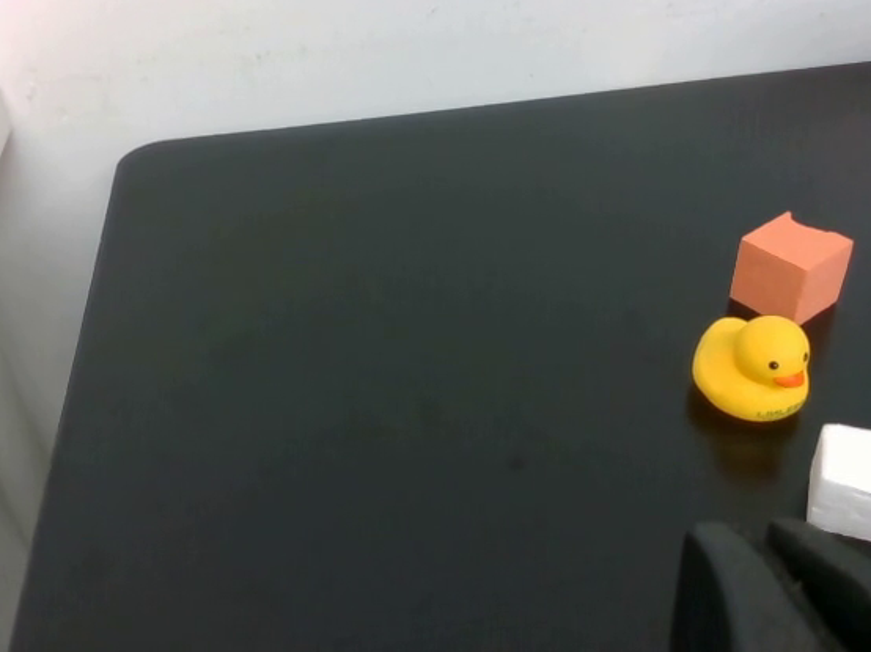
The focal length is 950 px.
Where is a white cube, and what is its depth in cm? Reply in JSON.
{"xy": [848, 483], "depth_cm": 37.3}
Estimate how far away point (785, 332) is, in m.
0.425
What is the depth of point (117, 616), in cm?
37.9
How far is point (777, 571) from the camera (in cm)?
9.9
